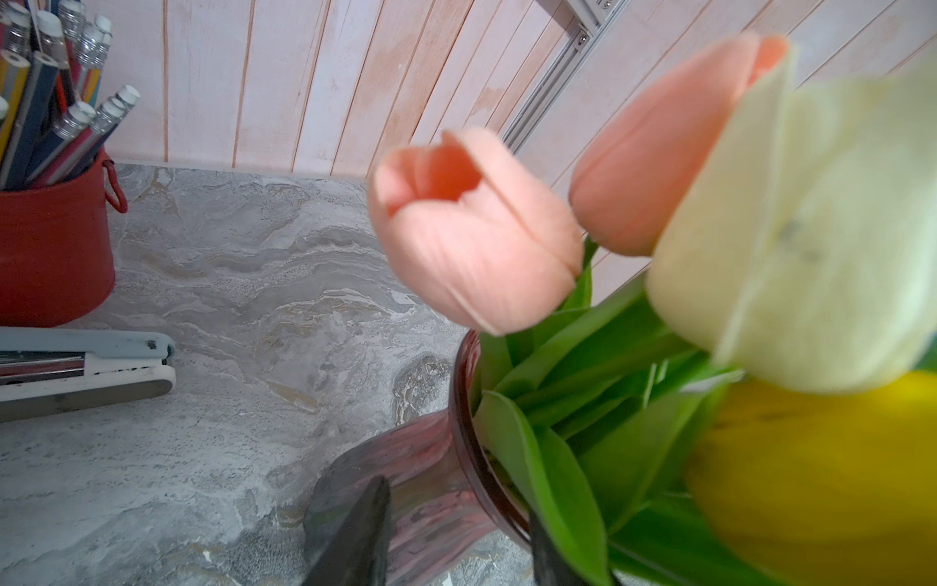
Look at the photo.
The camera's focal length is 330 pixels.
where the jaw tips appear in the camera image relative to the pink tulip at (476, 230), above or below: Below.
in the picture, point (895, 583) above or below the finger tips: Below.
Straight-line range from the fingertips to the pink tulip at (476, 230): 7.3 centimeters.
